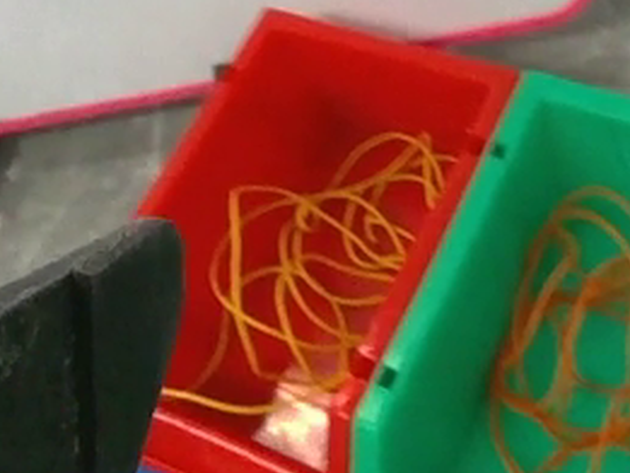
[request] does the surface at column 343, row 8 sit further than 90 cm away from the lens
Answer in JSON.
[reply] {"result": false}
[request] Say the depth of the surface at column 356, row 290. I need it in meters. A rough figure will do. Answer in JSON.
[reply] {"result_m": 0.45}
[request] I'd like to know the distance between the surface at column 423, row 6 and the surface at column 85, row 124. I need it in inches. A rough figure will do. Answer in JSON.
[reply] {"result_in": 8}
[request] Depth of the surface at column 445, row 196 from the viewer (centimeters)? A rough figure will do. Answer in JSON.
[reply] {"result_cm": 37}
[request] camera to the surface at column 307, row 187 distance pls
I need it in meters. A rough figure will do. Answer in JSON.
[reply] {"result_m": 0.47}
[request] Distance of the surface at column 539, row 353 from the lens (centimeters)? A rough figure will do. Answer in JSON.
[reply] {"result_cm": 41}
